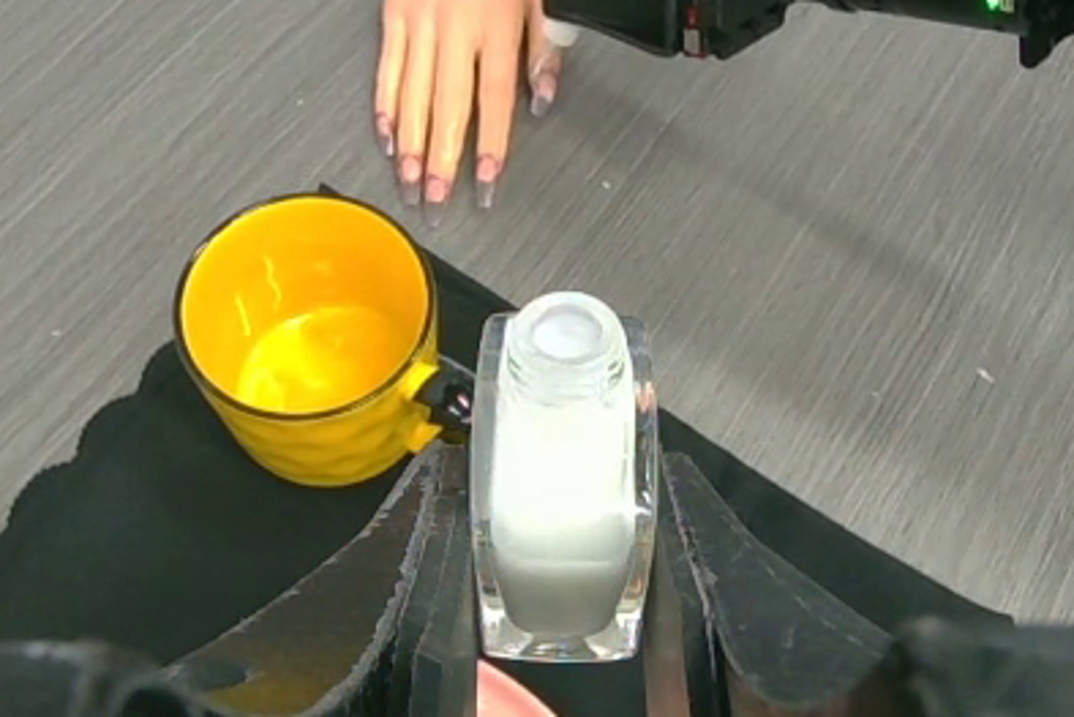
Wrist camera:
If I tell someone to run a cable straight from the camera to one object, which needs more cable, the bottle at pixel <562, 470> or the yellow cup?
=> the yellow cup
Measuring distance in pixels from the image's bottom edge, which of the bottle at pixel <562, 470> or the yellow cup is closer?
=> the bottle
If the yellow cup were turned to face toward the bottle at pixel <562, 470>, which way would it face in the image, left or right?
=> right
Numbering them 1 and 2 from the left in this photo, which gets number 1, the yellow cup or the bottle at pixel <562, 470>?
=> the yellow cup
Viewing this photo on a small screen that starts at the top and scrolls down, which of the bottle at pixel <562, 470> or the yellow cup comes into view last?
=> the bottle
